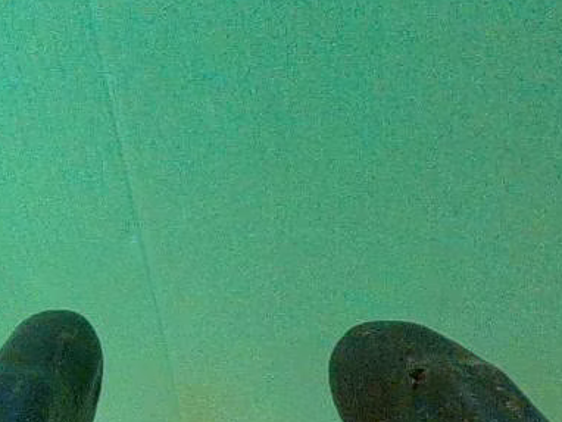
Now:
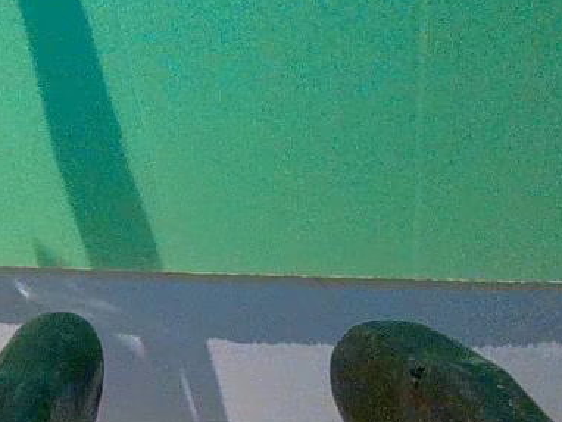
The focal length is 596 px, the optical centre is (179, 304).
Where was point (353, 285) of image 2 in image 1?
out of view
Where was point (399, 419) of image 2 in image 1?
on the gripper
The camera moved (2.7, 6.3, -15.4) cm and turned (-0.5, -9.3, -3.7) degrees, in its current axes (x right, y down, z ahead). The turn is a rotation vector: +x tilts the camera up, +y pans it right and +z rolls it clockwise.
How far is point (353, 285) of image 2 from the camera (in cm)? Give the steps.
Same point in image 1: out of view, so can't triangulate
Depth by eye: about 29.3 cm
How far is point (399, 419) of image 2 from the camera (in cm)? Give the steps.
Same point in image 1: it moves with the camera, so can't triangulate
Depth by eye: about 8.5 cm
